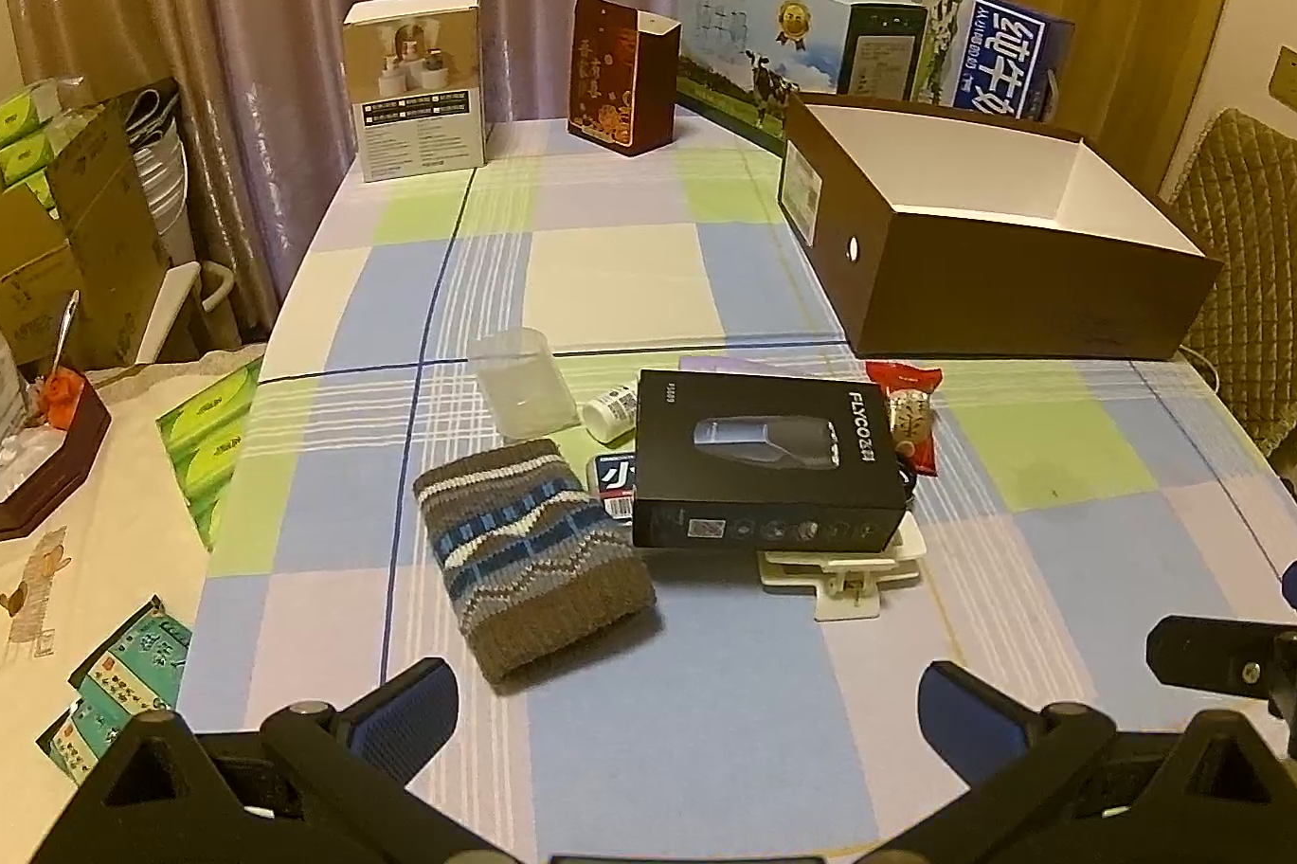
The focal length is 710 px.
Q: Someone told to hand over the right one of the knitted striped pouch and the red snack packet at [914, 410], as seen in this photo, gives the knitted striped pouch. Was that wrong?
A: yes
Q: Turning the image 90 degrees counterclockwise, in which half would the open brown cardboard box at [991, 243] land, top or bottom?
A: top
Q: If this photo were flipped vertically, top to bottom, would the small white bottle at [611, 410] be on the right or left side of the white clip?
A: left
